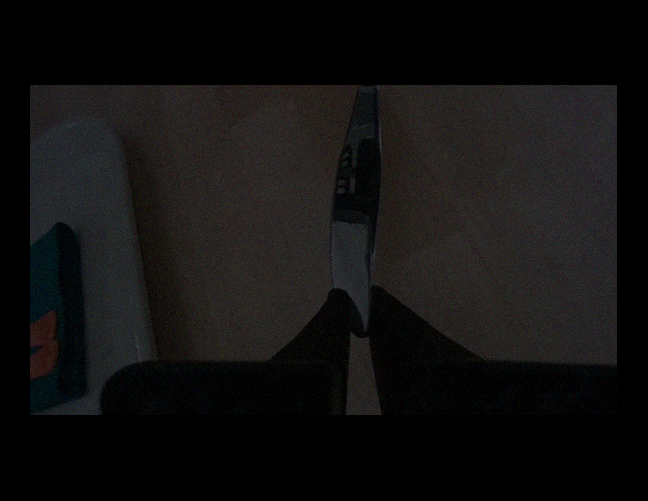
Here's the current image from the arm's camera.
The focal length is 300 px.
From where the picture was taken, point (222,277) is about 18 cm away.
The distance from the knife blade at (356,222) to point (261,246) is 8 cm.
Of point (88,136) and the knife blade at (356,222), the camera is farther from point (88,136).
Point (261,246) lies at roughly 17 cm from the camera.
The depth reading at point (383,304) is 9 cm.
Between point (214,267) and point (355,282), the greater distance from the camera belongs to point (214,267).
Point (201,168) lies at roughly 20 cm from the camera.
